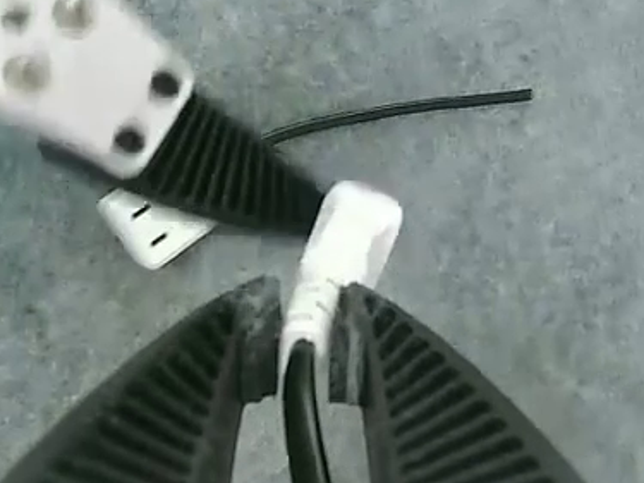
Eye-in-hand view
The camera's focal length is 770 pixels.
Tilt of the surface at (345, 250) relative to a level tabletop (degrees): 43 deg
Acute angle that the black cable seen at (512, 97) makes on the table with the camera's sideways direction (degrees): 10 deg
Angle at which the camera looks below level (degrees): 73 deg
